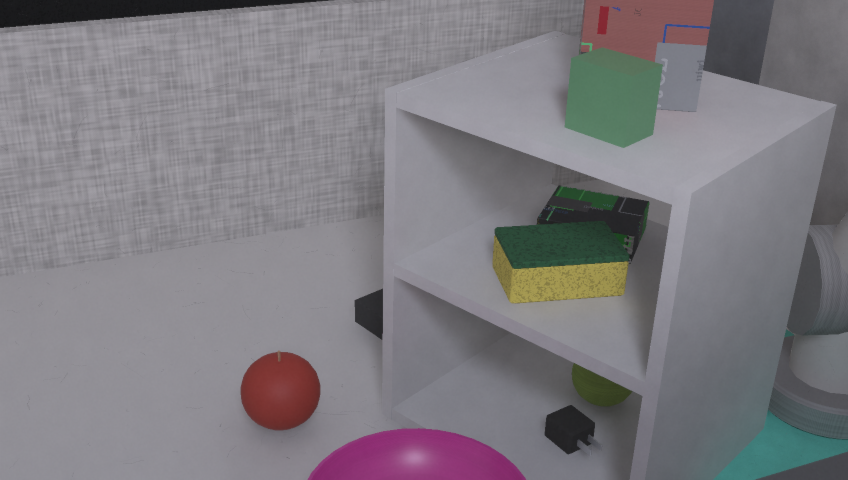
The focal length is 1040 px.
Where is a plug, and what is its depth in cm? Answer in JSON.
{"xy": [571, 430], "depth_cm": 92.1}
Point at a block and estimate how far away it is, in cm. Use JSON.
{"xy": [613, 96], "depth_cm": 73.9}
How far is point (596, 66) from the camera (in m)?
0.741
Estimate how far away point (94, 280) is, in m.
1.205
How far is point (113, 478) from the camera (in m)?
0.908
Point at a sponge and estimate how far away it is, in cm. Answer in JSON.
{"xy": [559, 261], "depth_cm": 84.2}
